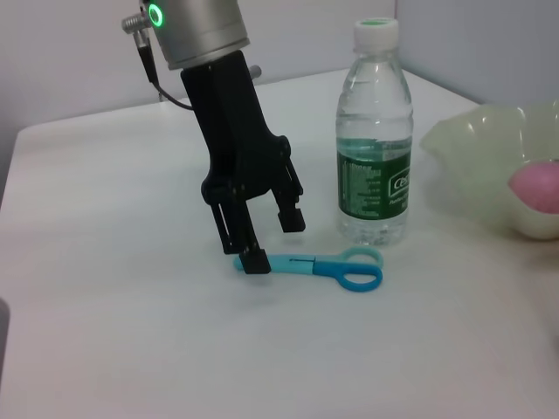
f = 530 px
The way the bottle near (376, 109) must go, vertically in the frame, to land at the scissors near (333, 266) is down.
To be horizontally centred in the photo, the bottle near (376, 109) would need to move left.
